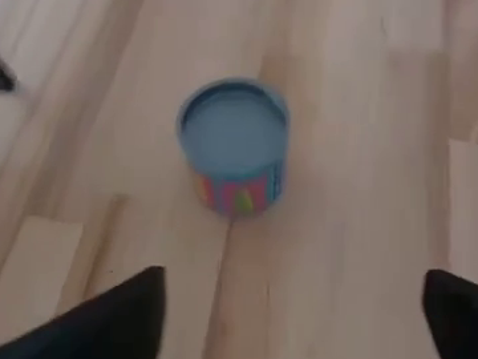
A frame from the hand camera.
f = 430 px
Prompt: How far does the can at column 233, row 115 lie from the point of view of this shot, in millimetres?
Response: 245

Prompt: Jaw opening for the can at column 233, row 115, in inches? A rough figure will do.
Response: 2

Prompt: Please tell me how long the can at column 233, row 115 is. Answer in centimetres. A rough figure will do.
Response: 8

